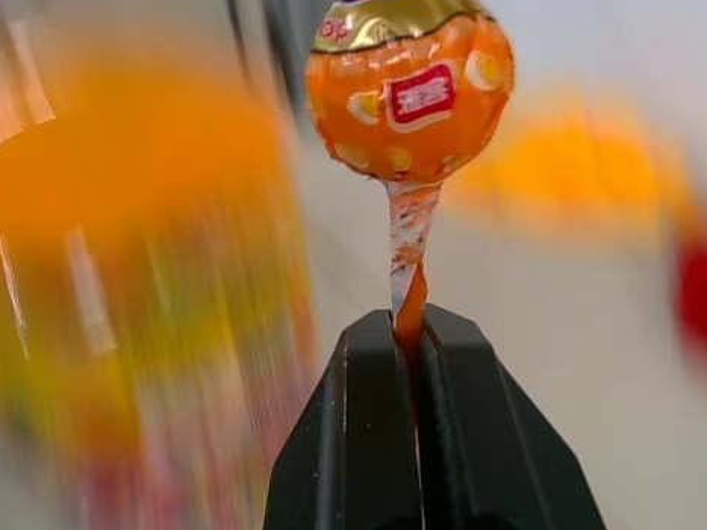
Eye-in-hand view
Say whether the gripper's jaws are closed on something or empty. The jaws are closed on the wrapped stick of a lollipop.
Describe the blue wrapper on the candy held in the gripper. The candy's wrapper is mainly orange with a gold section at the top, not blue.
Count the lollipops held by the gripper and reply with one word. One
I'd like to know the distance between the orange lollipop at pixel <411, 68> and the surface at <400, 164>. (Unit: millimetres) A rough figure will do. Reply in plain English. I'd say 13 mm.
